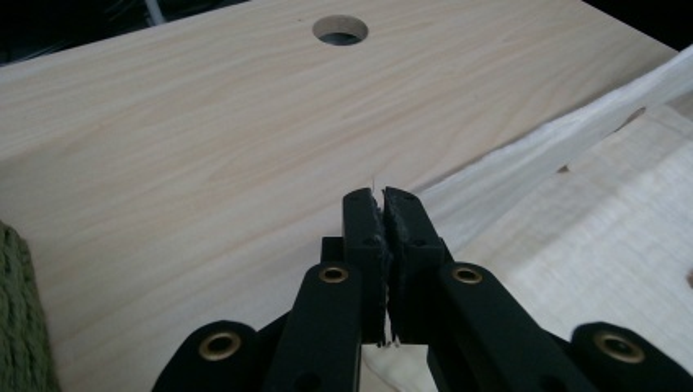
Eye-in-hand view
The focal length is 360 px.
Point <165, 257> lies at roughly 18.8 cm from the camera.
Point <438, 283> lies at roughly 7.3 cm from the camera.
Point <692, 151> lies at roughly 24.9 cm from the camera.
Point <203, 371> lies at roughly 5.2 cm from the camera.
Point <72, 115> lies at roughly 24.2 cm from the camera.
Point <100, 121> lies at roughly 24.0 cm from the camera.
